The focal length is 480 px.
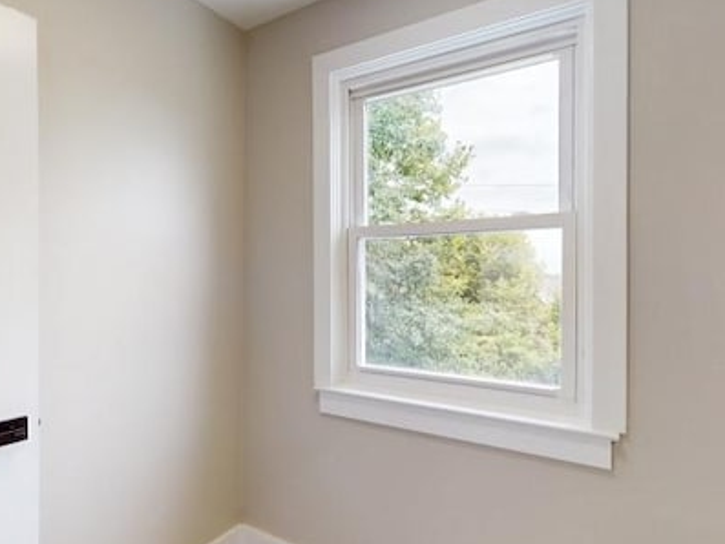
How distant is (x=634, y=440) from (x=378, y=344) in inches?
36.1

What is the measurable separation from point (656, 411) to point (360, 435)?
0.99 metres

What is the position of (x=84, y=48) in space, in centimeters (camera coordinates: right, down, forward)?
(-90, -72, 158)

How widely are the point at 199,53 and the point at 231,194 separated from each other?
57 centimetres

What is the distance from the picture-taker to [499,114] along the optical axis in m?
1.67

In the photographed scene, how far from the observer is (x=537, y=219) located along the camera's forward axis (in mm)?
1556

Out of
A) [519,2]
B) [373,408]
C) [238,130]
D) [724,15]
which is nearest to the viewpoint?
[724,15]

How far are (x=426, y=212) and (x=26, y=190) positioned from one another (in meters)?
1.24

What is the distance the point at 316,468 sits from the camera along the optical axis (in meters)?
1.95

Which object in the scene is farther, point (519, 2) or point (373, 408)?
point (373, 408)

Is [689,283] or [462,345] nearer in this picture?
[689,283]

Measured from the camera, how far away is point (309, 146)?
1.97 meters

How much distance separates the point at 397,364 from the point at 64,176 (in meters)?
1.30

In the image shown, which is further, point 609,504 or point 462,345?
point 462,345

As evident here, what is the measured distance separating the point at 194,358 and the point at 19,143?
100 centimetres

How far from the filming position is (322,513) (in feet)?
6.34

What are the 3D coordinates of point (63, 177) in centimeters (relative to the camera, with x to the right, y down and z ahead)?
(-93, -29, 151)

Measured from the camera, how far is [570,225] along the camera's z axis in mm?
1496

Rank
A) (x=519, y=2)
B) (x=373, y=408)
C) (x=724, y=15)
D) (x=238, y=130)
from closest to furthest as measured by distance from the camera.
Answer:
1. (x=724, y=15)
2. (x=519, y=2)
3. (x=373, y=408)
4. (x=238, y=130)

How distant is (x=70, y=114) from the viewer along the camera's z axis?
1528mm

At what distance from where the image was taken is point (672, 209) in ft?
4.27

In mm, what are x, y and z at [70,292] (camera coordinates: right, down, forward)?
(-926, 68, 1529)

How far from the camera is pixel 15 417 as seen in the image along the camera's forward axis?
1227 millimetres
